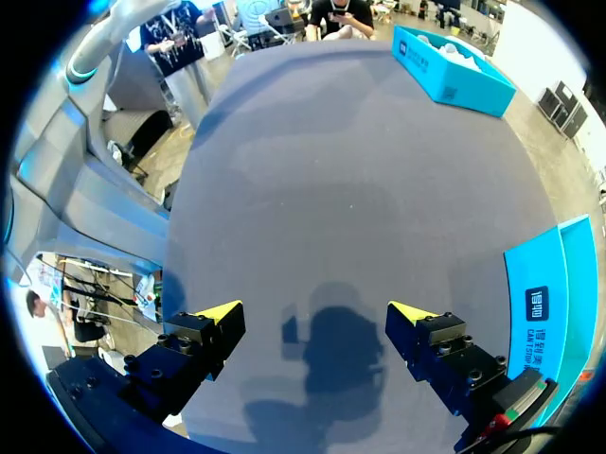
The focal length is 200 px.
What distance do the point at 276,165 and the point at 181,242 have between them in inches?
9.16

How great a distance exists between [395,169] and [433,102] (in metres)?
0.298

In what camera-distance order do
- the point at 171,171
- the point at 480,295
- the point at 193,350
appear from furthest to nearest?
the point at 171,171
the point at 480,295
the point at 193,350

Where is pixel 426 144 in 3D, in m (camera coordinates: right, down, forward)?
(0.223, -0.179, 0.330)

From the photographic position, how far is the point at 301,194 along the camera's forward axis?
31.8 cm

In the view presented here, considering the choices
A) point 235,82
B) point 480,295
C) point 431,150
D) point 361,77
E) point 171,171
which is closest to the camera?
point 480,295

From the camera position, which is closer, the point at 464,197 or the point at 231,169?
the point at 464,197

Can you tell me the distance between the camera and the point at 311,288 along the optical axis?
269 millimetres

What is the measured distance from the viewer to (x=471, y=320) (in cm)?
22.1

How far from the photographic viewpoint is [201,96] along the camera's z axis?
1111mm

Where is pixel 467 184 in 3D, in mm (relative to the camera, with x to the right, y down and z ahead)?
(290, -92, 294)

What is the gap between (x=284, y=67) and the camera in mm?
492

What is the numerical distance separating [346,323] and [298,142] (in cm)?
32.7

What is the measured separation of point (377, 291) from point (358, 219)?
109 mm

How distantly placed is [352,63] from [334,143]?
40.7 cm

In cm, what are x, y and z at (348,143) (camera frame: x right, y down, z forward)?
(6.1, -16.8, 34.4)

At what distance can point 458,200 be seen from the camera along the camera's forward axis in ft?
0.939

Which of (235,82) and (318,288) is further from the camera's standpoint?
(235,82)

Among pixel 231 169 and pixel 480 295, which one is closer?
pixel 480 295

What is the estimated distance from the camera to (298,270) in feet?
0.915

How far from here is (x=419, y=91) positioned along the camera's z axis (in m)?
0.396

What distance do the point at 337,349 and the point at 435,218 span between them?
24.8 centimetres

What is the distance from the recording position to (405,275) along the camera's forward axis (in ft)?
0.852
